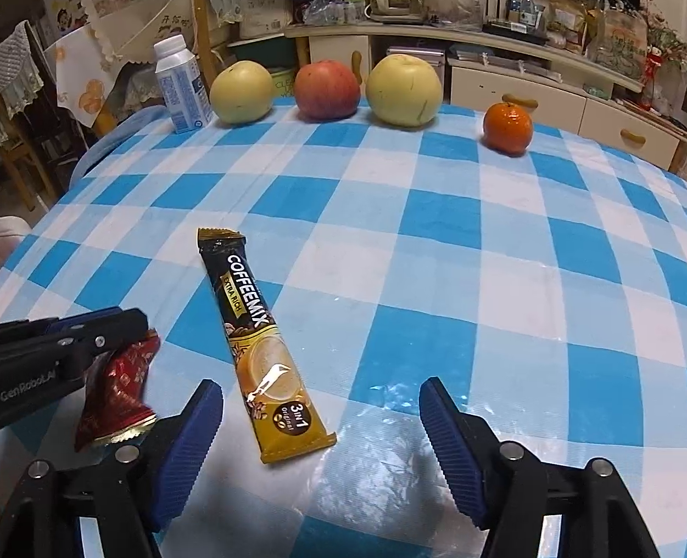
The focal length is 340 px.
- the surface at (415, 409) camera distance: 145 millimetres.
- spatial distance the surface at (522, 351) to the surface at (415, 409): 66 millimetres.
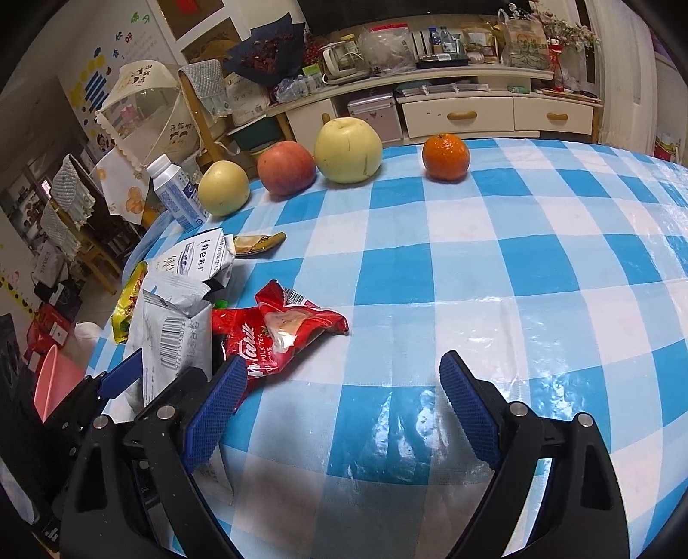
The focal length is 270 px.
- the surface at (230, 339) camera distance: 156 millimetres.
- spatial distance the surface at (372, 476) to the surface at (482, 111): 1365 millimetres.
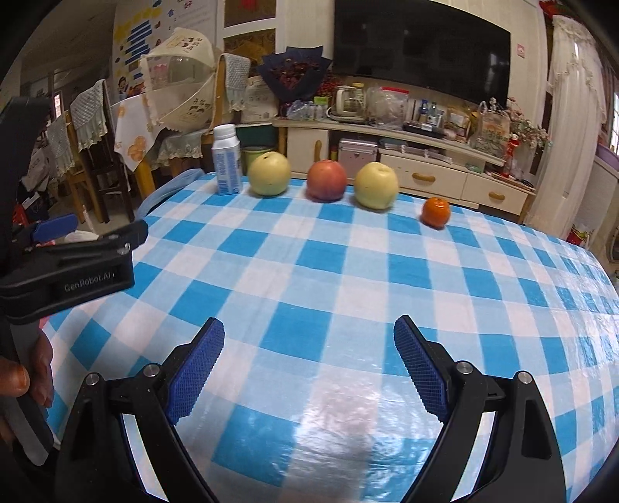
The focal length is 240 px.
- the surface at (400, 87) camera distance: 1172 millimetres.
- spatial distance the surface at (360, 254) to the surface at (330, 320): 114 millimetres.
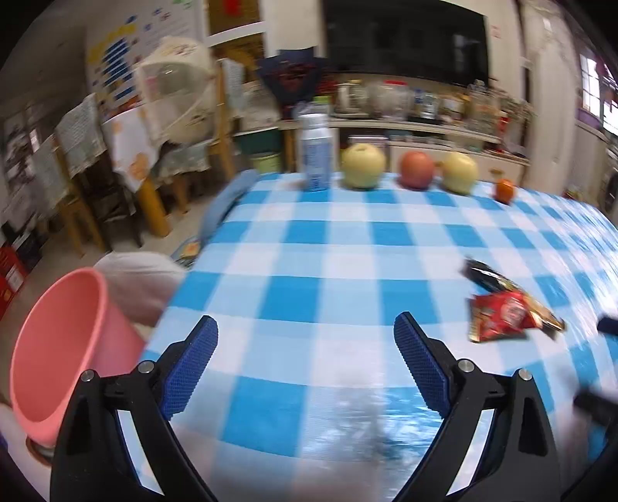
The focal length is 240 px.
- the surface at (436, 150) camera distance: 1194 millimetres.
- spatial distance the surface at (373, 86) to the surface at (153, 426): 1516 millimetres.
